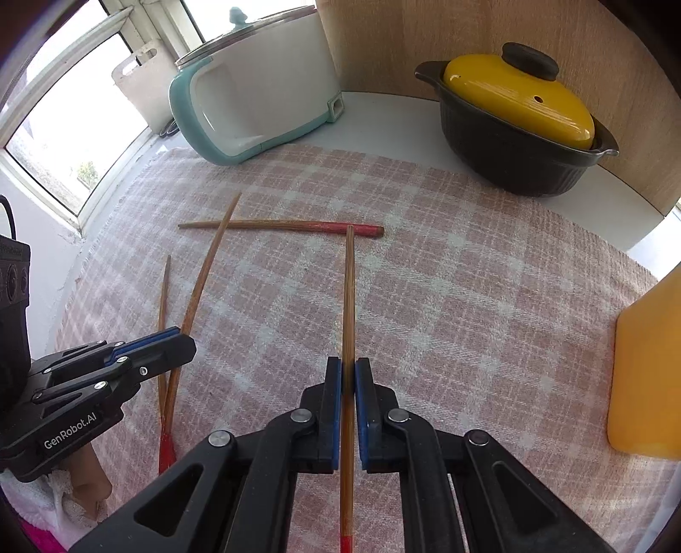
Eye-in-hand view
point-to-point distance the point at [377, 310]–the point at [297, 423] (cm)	10.6
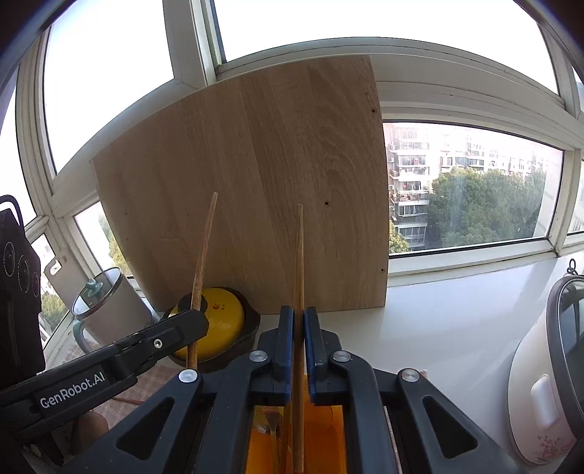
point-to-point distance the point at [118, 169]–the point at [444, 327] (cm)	65.7
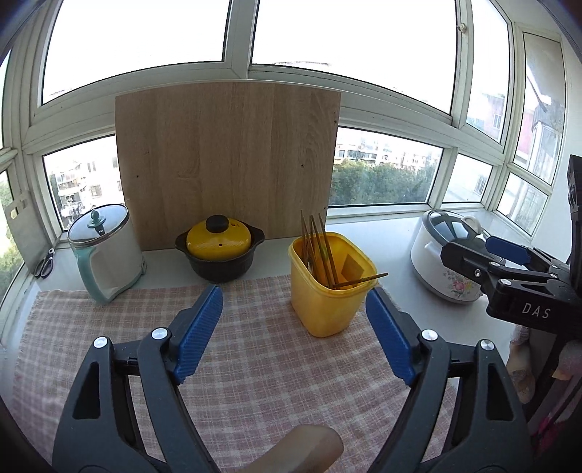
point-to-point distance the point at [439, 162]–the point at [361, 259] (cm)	80.3
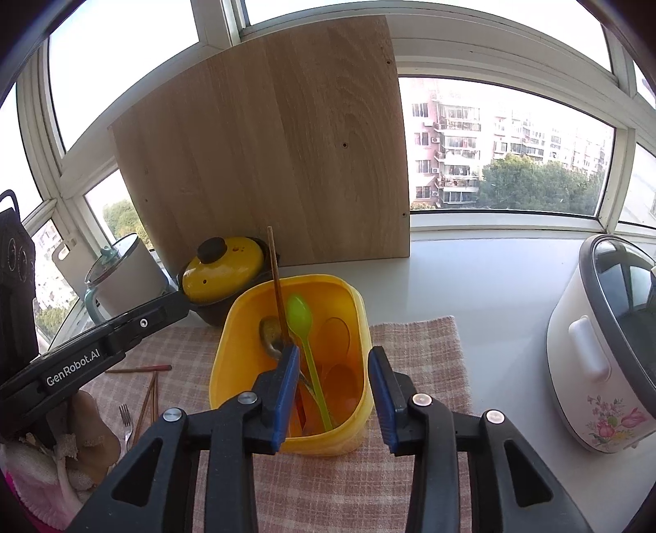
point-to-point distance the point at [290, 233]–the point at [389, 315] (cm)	21.9
